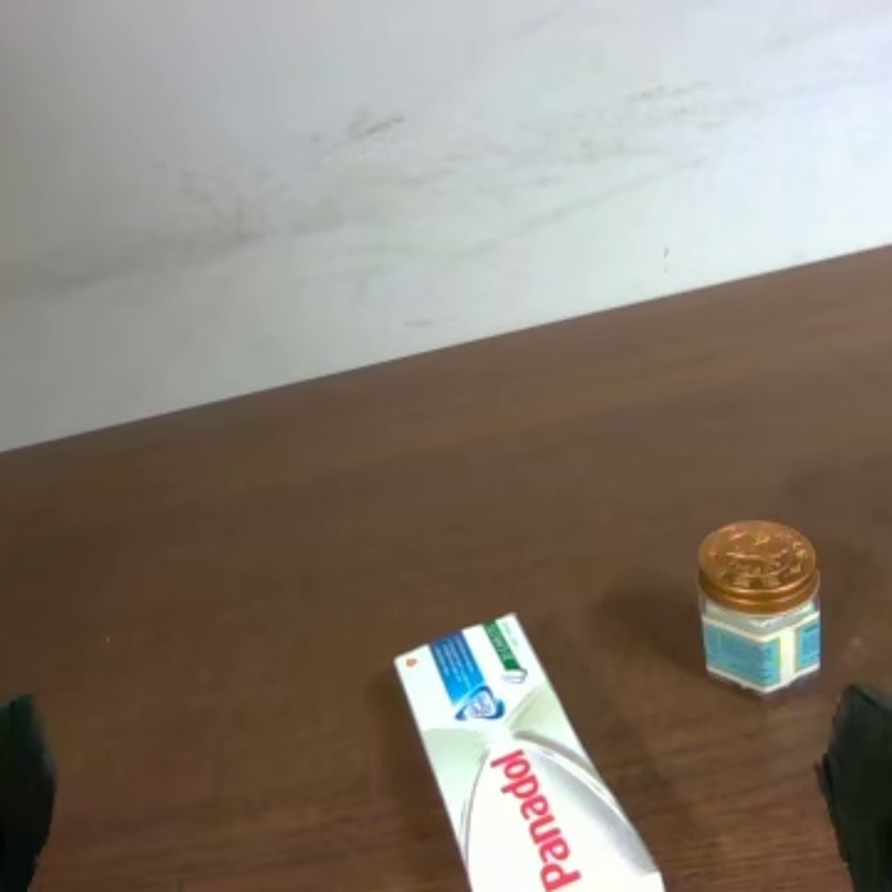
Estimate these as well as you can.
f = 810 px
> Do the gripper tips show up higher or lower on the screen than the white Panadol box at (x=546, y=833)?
Higher
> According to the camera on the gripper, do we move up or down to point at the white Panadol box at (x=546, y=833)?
Down
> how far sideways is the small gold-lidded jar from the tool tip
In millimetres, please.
107 mm right
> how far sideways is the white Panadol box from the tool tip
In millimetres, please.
30 mm right
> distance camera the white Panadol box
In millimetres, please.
234 mm
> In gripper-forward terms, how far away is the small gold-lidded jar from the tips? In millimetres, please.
163 mm
